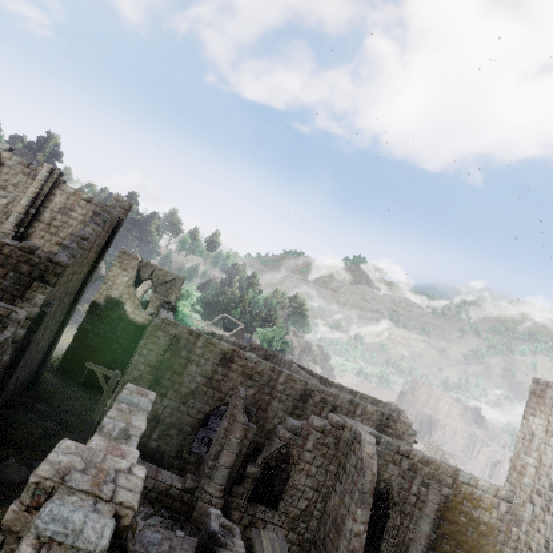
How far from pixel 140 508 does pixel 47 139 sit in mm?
69013

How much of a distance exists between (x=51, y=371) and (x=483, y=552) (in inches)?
1209

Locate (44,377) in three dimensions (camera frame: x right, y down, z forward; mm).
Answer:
(-16469, 6955, 31407)

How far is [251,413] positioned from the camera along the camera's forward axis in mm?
21189

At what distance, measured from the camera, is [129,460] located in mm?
6810

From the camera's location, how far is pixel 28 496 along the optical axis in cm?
532

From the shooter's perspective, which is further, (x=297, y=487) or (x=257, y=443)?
(x=257, y=443)

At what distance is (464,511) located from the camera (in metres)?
22.4

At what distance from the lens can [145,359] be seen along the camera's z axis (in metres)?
22.7

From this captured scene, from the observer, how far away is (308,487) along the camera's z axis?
2090cm

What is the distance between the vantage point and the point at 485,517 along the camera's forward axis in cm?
2268

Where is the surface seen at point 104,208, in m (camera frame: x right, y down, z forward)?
(-10.38, -4.22, 25.39)

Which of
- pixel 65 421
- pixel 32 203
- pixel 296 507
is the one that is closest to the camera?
pixel 296 507

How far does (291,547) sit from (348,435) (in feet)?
17.6

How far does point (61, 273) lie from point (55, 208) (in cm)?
1045

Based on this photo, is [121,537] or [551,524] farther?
[551,524]

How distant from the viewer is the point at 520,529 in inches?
897

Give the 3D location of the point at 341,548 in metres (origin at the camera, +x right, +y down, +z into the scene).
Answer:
(2.54, 10.38, 18.06)

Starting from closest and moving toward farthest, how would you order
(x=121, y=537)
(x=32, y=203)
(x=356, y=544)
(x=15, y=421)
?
(x=121, y=537), (x=356, y=544), (x=15, y=421), (x=32, y=203)

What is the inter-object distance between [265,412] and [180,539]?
10.1 meters

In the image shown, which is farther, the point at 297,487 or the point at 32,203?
the point at 32,203

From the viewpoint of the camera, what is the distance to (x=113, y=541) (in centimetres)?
547

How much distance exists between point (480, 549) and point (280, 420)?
11.2 metres
